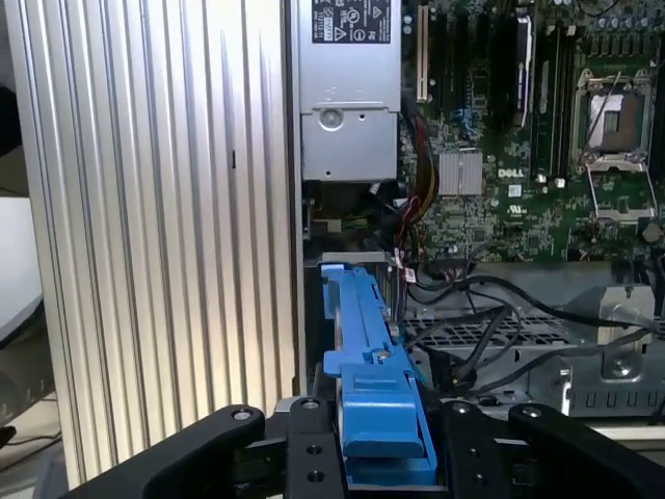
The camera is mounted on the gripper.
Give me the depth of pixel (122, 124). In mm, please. about 459 millimeters
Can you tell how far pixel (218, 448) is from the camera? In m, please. about 0.093 meters
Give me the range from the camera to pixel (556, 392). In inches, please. about 14.6 inches
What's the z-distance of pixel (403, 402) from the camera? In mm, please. about 102 millimeters
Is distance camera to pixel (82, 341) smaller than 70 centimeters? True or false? true
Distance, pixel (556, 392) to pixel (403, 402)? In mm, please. about 337 millimeters
